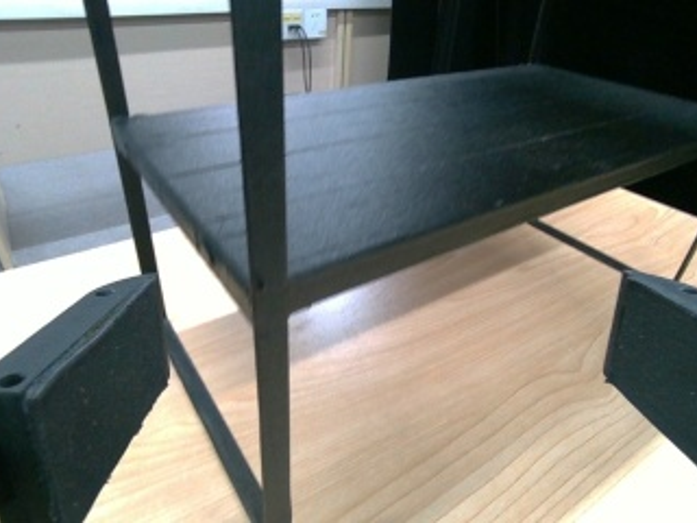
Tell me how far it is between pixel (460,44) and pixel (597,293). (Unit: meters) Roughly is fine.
About 1.25 meters.
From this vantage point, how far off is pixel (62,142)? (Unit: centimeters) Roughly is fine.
About 119 centimeters.
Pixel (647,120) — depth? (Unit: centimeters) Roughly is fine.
About 31 centimeters.
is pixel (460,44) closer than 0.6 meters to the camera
No.
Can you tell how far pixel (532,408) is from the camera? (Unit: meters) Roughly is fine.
About 0.25 meters.
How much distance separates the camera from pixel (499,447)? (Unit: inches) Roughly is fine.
About 9 inches.
